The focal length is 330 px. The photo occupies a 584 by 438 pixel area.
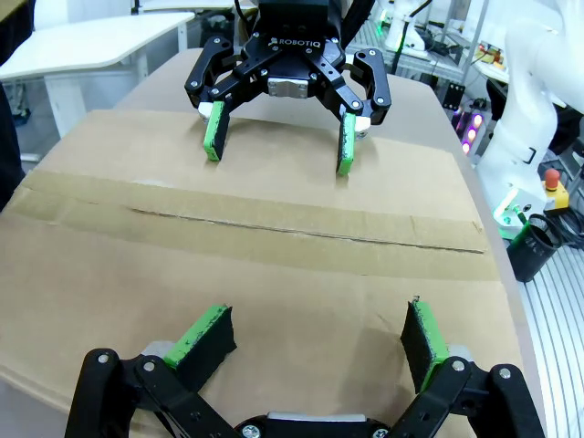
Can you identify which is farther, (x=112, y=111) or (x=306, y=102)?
(x=306, y=102)

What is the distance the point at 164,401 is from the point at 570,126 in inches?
86.44

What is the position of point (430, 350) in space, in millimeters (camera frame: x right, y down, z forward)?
(47, 43, 100)

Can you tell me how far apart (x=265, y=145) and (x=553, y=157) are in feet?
6.681

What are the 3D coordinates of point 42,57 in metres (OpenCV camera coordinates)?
(-0.780, -0.517, 0.726)

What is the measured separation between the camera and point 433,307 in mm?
159

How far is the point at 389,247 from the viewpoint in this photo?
7.32 inches

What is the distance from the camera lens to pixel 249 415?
0.380 feet

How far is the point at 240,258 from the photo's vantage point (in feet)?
0.551

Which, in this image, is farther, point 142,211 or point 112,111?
point 112,111

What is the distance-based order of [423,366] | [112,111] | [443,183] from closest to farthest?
[423,366], [443,183], [112,111]

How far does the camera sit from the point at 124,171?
0.212 metres

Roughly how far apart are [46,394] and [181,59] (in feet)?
2.340

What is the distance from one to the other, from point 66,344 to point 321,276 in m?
0.132

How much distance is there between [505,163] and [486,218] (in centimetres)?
22.2

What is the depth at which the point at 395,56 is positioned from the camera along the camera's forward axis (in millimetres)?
1259

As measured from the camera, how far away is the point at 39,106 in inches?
84.70

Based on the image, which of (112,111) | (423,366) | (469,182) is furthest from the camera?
(469,182)

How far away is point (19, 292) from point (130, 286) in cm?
7.2

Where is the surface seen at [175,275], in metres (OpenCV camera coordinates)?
(-0.059, 0.026, 0.159)

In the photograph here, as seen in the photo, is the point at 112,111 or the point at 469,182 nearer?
the point at 112,111

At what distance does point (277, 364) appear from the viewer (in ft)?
0.434

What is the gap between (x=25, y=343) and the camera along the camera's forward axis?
0.118 metres
